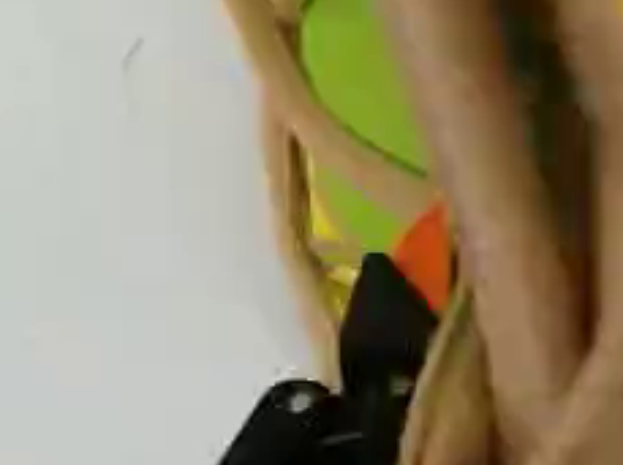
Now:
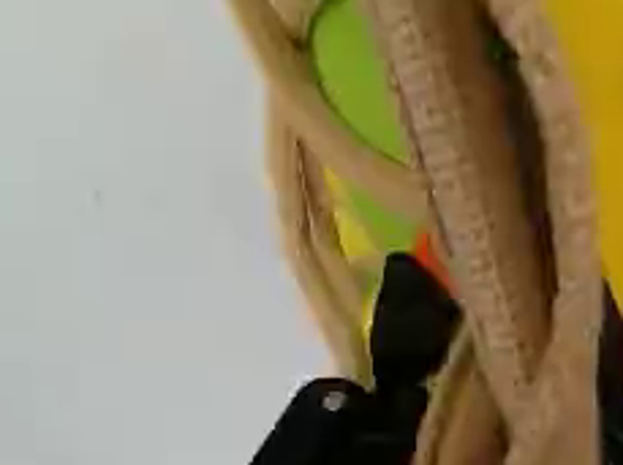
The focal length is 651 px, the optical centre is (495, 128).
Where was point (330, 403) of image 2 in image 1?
on the gripper
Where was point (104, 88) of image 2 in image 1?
out of view
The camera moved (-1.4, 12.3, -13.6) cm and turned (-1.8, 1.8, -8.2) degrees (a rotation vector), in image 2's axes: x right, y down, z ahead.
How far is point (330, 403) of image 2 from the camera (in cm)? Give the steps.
In image 1: it moves with the camera, so can't triangulate
Estimated depth ~ 12.4 cm
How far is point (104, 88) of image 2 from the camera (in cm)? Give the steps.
In image 1: out of view, so can't triangulate
Estimated depth ~ 49.8 cm
